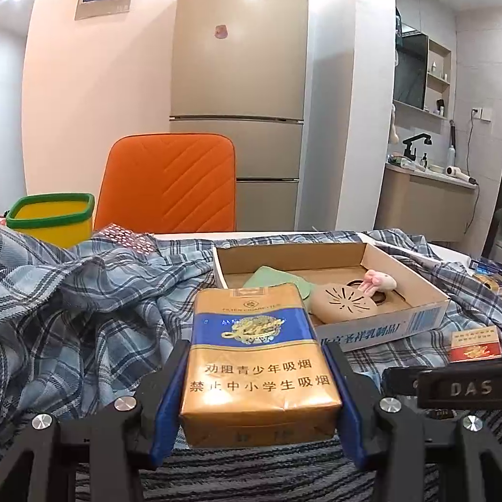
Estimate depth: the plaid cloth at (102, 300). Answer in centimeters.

~24.3 centimeters

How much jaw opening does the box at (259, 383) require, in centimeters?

~4.8 centimeters

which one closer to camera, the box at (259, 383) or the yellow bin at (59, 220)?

the box

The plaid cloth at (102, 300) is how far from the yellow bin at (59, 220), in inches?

~6.9 inches

